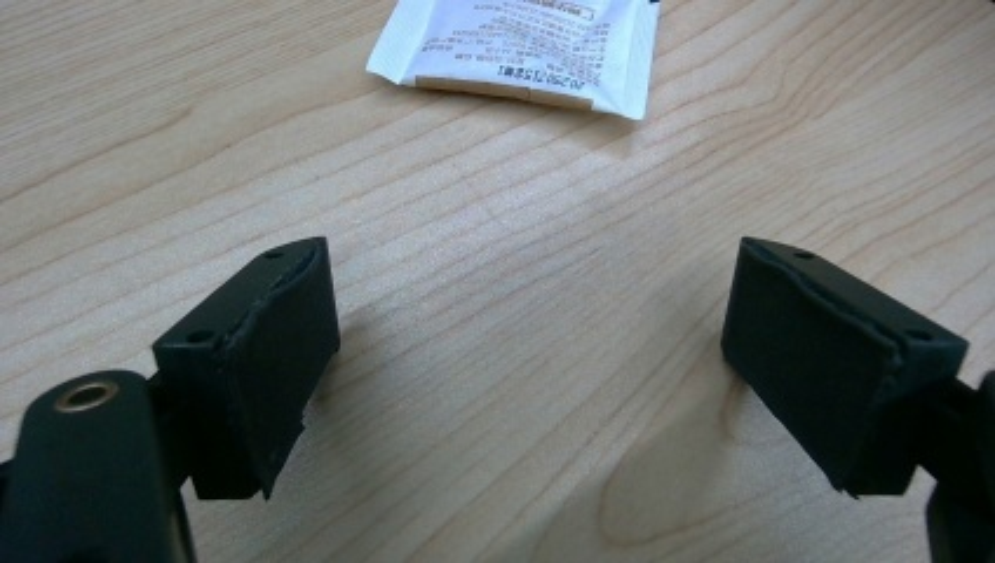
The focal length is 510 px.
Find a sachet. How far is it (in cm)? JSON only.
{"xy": [517, 55], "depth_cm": 12.6}
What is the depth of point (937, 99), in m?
0.131
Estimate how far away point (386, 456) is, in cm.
9.4
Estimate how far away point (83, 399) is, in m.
0.061
